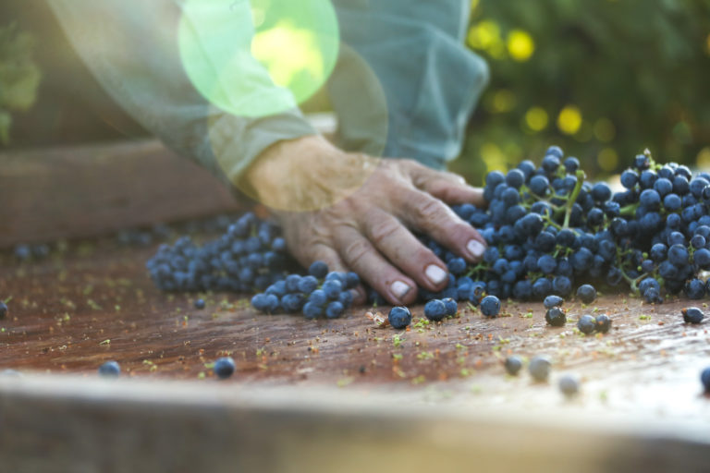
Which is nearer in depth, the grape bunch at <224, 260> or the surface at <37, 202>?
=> The grape bunch at <224, 260>.
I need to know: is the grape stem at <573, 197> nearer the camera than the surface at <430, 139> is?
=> Yes.
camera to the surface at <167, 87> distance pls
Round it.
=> Approx. 72 centimeters.
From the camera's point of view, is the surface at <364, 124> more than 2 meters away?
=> No.
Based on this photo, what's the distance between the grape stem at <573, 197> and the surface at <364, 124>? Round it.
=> Approx. 32 centimeters.
